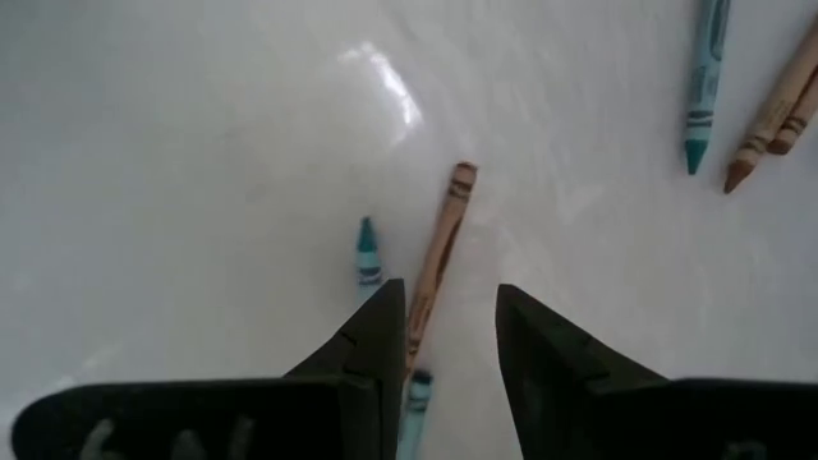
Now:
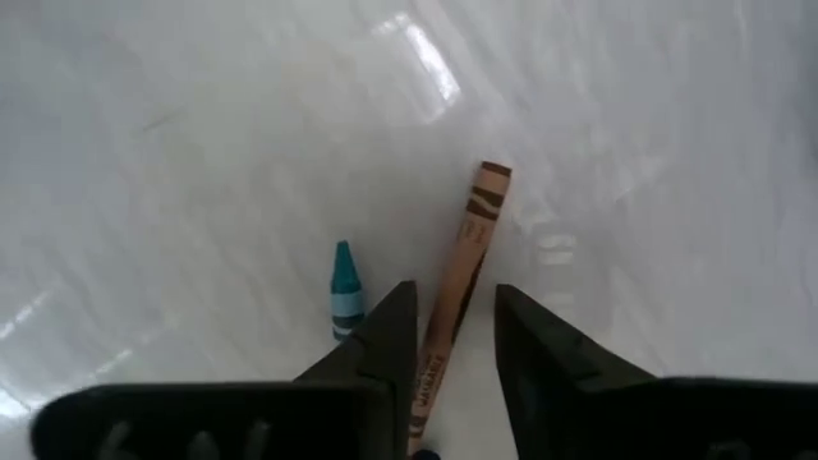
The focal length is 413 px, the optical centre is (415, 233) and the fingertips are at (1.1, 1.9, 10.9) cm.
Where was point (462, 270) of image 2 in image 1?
[443, 230]
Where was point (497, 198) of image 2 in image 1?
[468, 186]
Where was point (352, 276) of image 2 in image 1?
[372, 240]
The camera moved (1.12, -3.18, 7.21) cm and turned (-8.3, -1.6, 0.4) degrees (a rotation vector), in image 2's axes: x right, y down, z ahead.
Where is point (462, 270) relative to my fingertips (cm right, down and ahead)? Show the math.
Match in image 1: (443, 230)
Lens distortion: small
Without the rotation = (443, 230) rotated by (8.3, 1.6, -0.4) degrees = (455, 169)
Disparity in y = 169 - 270 = -101 px
Pixels from centre = 169 - 233 = -64 px
Depth = (focal length * move down - pixels from centre * move ahead) / disparity = (413 * (-3.18) - (-64) * 7.21) / (-101) = (-1313.34 - (-461.44)) / (-101) = -851.9 / (-101) = 8.4 cm
Right of the camera = (x - centre x) * depth / focal length = (462 - 415) * 8.4 / 413 = 1.0 cm
Down from the camera = (y - centre y) * depth / focal length = (270 - 233) * 8.4 / 413 = 0.8 cm
From the fingertips = (right, down, depth) - fingertips = (1.0, 0.8, 8.4) - (1.1, 1.9, 10.9) = (-0.1, -1.1, -2.5) cm
Between the fingers? no
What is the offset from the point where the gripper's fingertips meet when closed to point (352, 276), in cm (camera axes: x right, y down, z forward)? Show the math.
Match in image 1: (372, 240)
Lens distortion: small
Without the rotation = (372, 240) rotated by (8.3, 1.6, -0.4) degrees = (383, 180)
Disparity in y = 180 - 276 = -96 px
Pixels from centre = 180 - 233 = -53 px
Depth = (focal length * move down - pixels from centre * move ahead) / disparity = (413 * (-3.18) - (-53) * 7.21) / (-96) = (-1313.34 - (-382.13)) / (-96) = -931.21 / (-96) = 9.7 cm
Right of the camera = (x - centre x) * depth / focal length = (352 - 415) * 9.7 / 413 = -1.5 cm
Down from the camera = (y - centre y) * depth / focal length = (276 - 233) * 9.7 / 413 = 1.0 cm
From the fingertips = (right, down, depth) - fingertips = (-1.5, 1.0, 9.7) - (1.1, 1.9, 10.9) = (-2.6, -0.9, -1.2) cm
Between the fingers? maybe
